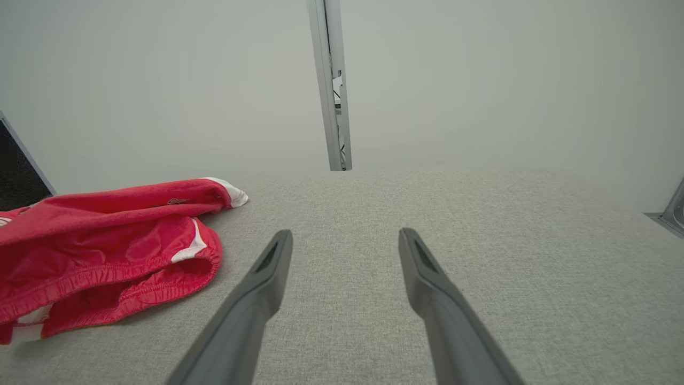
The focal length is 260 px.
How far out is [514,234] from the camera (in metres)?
0.271

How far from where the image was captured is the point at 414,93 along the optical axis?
650 millimetres

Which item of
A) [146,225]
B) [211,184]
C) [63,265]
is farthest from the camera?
[211,184]

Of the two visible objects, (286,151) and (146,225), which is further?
(286,151)

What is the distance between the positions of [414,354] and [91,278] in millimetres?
256

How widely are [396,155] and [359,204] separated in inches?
17.59

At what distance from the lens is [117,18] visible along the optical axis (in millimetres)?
605

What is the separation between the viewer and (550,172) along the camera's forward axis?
1.353 ft

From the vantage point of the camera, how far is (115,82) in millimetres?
682

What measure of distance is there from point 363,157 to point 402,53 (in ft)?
0.886

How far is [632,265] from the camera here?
226mm

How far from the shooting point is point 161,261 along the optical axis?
23.0 centimetres

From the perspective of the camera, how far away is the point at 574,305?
0.648 feet

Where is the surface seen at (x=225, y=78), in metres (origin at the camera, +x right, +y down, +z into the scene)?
(-0.293, -0.341, 0.663)

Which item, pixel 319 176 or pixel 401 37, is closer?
pixel 319 176

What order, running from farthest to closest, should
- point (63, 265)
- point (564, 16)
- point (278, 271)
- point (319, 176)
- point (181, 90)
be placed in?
1. point (181, 90)
2. point (564, 16)
3. point (319, 176)
4. point (63, 265)
5. point (278, 271)

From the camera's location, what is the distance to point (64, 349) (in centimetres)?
20.0

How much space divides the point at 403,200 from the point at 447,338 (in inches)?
11.29

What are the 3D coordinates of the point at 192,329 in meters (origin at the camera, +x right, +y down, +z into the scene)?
(-0.117, 0.091, 0.206)

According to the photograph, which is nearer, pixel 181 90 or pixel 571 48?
pixel 571 48

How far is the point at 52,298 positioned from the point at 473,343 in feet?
0.941

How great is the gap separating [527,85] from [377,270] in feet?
2.144

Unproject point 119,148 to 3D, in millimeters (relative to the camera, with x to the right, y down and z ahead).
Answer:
(-670, -195, 782)
